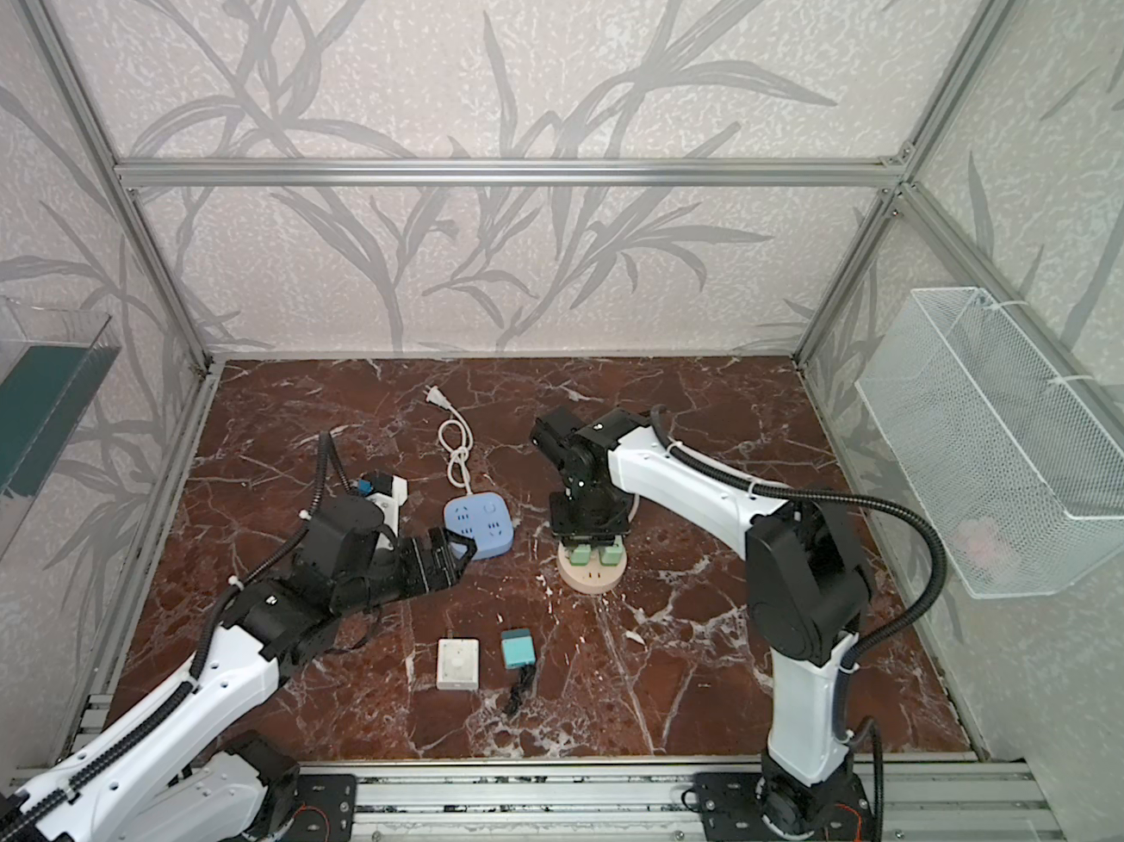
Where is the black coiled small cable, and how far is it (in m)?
(528, 675), 0.841 m
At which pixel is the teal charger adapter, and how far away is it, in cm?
(517, 644), 86.9 cm
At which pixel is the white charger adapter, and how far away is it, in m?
(458, 661), 0.840 m
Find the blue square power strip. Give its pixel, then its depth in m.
(487, 518), 0.978 m
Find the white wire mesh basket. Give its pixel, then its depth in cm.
(1051, 510), 60.9 cm
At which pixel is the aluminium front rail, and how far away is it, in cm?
(938, 806), 76.8 cm
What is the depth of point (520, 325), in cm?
123.0
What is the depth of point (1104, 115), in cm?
69.3
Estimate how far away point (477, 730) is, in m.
0.814
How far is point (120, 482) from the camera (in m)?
1.020
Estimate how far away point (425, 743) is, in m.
0.804
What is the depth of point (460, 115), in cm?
92.5
